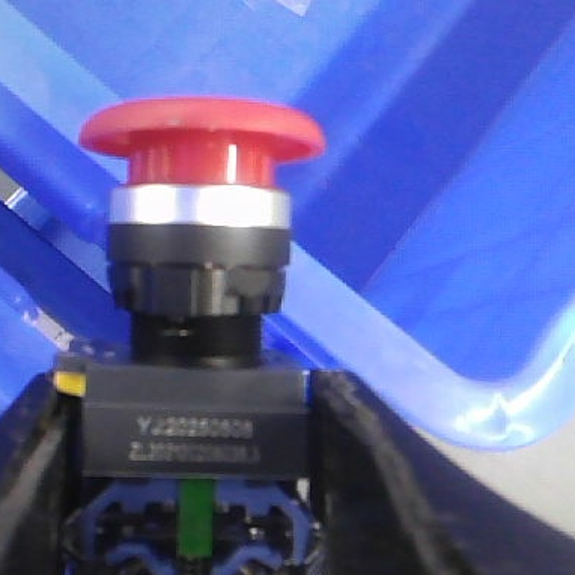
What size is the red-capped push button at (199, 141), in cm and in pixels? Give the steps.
Real size ≈ 3.5 cm
Endpoints: (80, 139), (324, 144)
Size in pixels = √((324 - 80)² + (144 - 139)²) = 244 px
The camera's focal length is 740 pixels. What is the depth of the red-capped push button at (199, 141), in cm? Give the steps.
Distance from the camera = focal length · real size / size in pixels = 740 · 3.5 / 244 = 10.6 cm
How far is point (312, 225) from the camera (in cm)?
34.9
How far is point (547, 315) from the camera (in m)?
0.185
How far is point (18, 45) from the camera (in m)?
0.167
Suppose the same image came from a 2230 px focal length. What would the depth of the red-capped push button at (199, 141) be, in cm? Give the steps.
Distance from the camera = focal length · real size / size in pixels = 2230 · 3.5 / 244 = 32.0 cm
